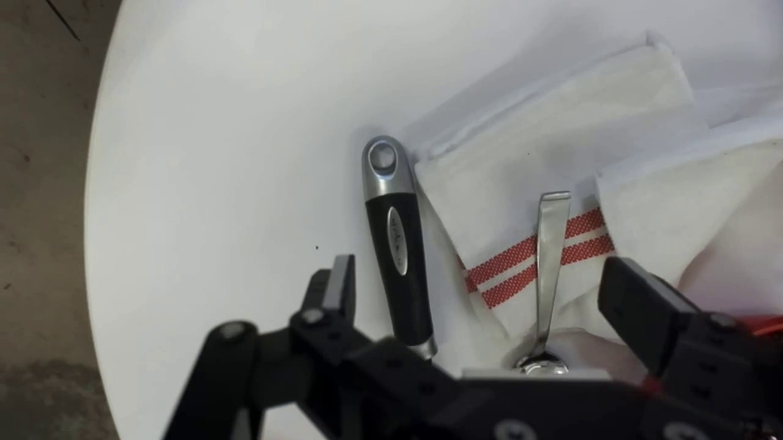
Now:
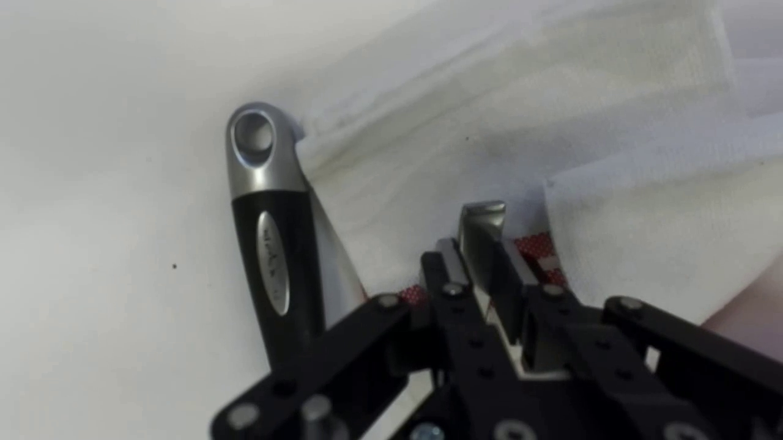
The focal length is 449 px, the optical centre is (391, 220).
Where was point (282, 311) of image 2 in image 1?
[403, 273]
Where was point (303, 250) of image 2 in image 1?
[414, 233]
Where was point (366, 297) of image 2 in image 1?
[449, 266]
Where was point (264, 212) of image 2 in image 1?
[391, 207]
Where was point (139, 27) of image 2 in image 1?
[303, 87]
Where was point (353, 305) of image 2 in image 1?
[439, 272]
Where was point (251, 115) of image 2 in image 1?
[381, 144]
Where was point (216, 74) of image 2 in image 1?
[352, 117]
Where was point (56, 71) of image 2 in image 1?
[245, 116]
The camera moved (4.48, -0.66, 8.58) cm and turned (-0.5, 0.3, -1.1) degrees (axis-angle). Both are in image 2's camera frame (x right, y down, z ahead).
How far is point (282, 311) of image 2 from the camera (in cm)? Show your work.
Match in image 1: (403, 273)
Lens distortion: small
Corrected for the turn = (403, 273) rotated by (0.5, -0.3, 1.1) degrees = (400, 269)
Shift in x = 400 - 282 = 118 px
Pixels from centre = 400 - 391 = 9 px
Depth = (focal length * move right - pixels from centre * move ahead) / shift = (449 * 4.48 - 9 * 8.58) / 118 = (2011.52 - 77.22) / 118 = 1934.3 / 118 = 16.4 cm
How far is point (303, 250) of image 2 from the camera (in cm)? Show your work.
Match in image 1: (414, 233)
Lens distortion: small
Corrected for the turn = (414, 233) rotated by (0.5, -0.3, 1.1) degrees = (411, 229)
Shift in x = 411 - 303 = 108 px
Pixels from centre = 411 - 391 = 20 px
Depth = (focal length * move right - pixels from centre * move ahead) / shift = (449 * 4.48 - 20 * 8.58) / 108 = (2011.52 - 171.6) / 108 = 1839.92 / 108 = 17.0 cm
